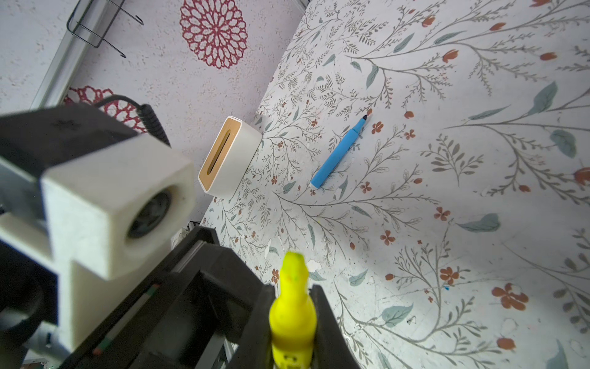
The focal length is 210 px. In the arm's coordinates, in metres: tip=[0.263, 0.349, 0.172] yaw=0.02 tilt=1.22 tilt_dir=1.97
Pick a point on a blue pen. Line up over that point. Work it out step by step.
Blue pen: pixel (351, 136)
Spot straight below the gripper: (290, 297)
Offset right in the image ≈ -0.011 m, ignoring height (the point only appears right of the landing spot because of the viewpoint)
Offset up in the image ≈ 0.198 m
Image right, in the arm's axes = (cos(yaw), sin(yaw)) = (cos(0.02), sin(0.02)) = (1.000, 0.020)
Image up, in the arm's axes = (-sin(yaw), cos(yaw)) = (-0.020, 1.000)
Move = offset right × image right + offset up × image up = -0.011 × (1.000, 0.020) + 0.198 × (-0.020, 1.000) = (-0.015, 0.198) m
New position = tip + move = (0.263, 0.349) + (-0.015, 0.198) = (0.248, 0.547) m
Length of the move = √((-0.015)² + 0.198²) = 0.199 m
Lined up to begin with (within 0.02 m)? 0.199 ≥ 0.02, so no
